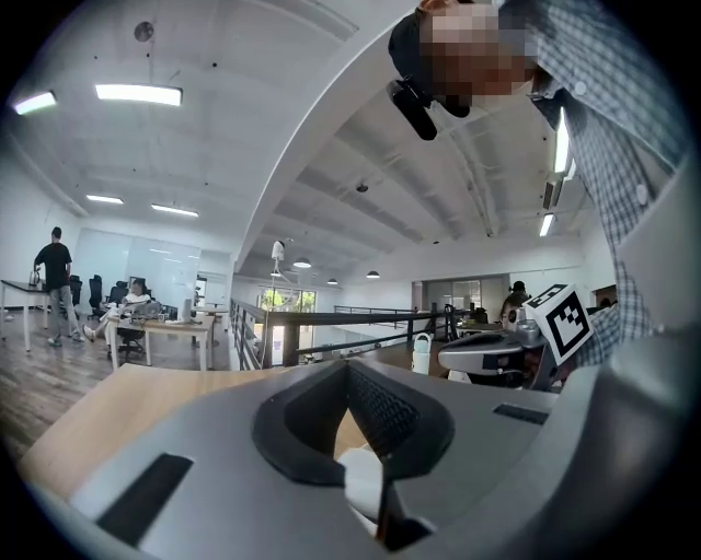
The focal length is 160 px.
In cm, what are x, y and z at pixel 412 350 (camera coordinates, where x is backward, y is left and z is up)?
(-126.7, -52.9, -58.9)

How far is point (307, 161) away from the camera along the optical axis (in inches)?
44.56

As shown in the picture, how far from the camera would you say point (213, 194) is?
3.255m

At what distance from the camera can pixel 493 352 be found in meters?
0.134

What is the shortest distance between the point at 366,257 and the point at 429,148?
5.216 meters

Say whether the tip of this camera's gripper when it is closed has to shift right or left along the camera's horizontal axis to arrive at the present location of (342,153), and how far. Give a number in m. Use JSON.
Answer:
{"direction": "left", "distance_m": 0.125}

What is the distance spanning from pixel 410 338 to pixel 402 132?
2.936 m

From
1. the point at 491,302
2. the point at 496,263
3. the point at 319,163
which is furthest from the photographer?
the point at 491,302

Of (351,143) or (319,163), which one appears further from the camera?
(319,163)

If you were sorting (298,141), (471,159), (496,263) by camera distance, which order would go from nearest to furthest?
(298,141) < (471,159) < (496,263)

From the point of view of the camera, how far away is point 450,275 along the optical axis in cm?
525.5

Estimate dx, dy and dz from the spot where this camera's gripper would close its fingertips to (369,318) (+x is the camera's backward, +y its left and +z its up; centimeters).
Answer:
(-124.8, -16.6, -27.2)

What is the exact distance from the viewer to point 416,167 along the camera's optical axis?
261.8 cm

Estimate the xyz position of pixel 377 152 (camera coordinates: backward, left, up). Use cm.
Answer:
(-241.1, -48.9, 220.9)

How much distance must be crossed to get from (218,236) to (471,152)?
6377 millimetres

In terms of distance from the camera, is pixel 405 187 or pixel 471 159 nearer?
pixel 471 159

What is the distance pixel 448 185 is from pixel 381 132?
1.857 m

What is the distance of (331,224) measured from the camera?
5061 millimetres

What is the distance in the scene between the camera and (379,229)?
5257 millimetres

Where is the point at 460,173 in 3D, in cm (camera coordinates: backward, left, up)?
(-230.8, -198.8, 191.2)

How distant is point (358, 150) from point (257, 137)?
170.5cm

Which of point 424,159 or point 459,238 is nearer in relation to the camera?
point 424,159

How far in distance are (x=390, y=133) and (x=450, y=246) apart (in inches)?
180.57

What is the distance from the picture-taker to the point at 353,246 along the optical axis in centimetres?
625.2

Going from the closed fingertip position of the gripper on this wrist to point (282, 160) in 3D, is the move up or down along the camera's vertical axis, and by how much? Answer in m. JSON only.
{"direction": "up", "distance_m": 1.013}

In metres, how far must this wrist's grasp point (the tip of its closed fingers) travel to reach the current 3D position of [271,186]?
1.798

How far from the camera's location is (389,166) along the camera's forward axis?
2643mm
